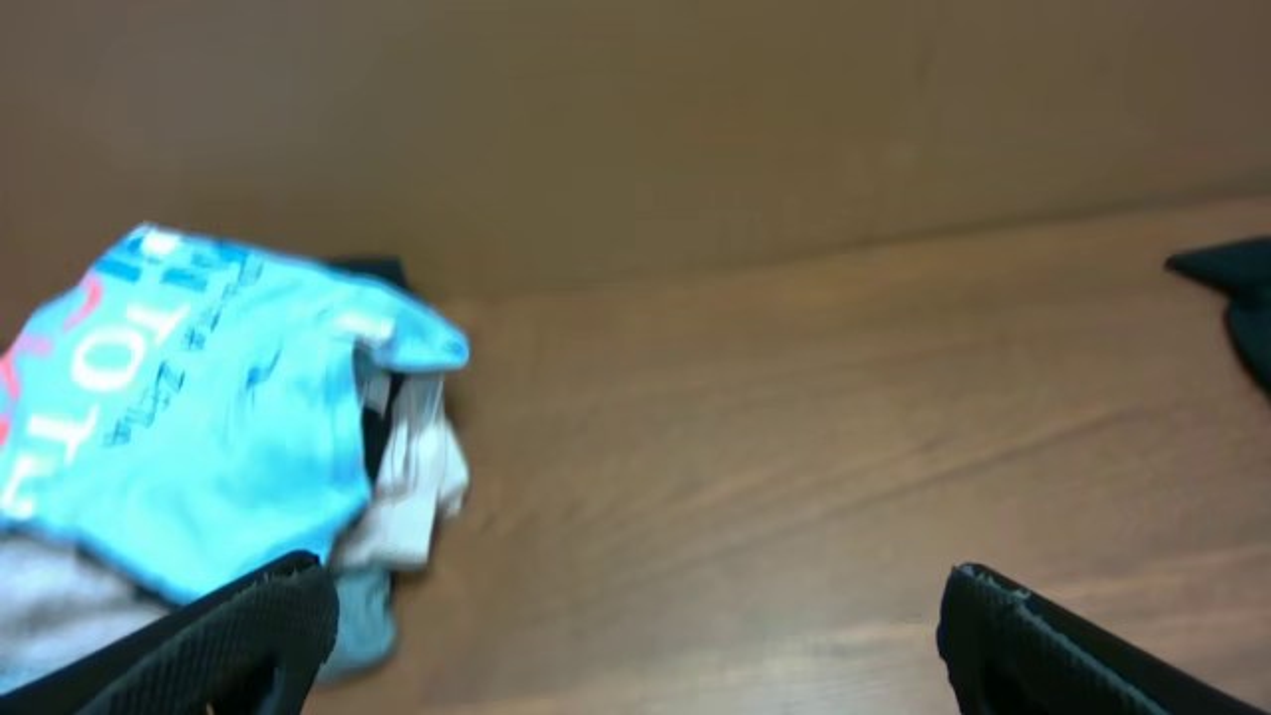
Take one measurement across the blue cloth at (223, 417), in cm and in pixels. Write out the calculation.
Physical span ~ 22.6 cm
Endpoints: (24, 331), (368, 481)
Apparent span = sqrt((368 - 24)**2 + (481 - 331)**2) = 375 px
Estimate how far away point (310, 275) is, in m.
0.43
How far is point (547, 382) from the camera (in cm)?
53.3
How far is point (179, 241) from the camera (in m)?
0.45
